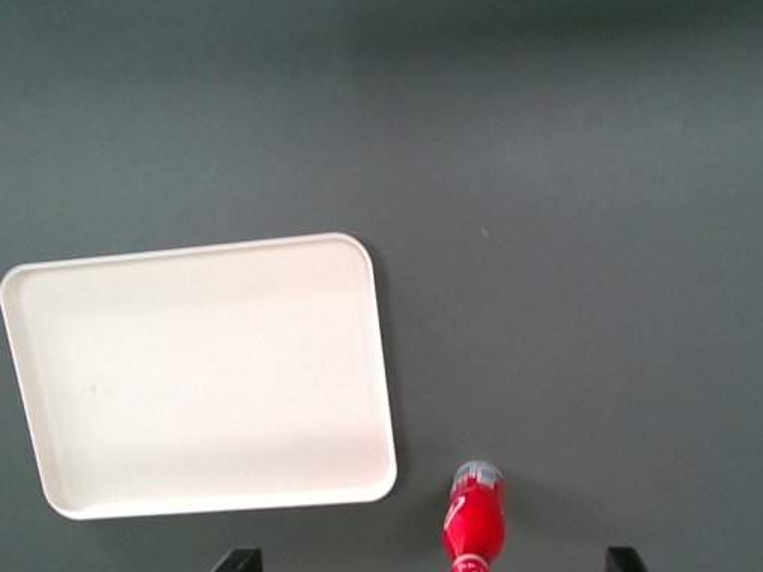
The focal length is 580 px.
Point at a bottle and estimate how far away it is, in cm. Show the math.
Pixel: (476, 512)
Opposite edges: (443, 532), (503, 532)
Apparent size = 503 - 443 = 60 px
Physical size ≈ 4.9 cm
Distance from the camera = focal length · physical size / apparent size = 580 · 4.9 / 60 = 47.4 cm
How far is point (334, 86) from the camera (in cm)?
53.7
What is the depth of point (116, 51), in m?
0.54
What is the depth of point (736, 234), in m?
0.54
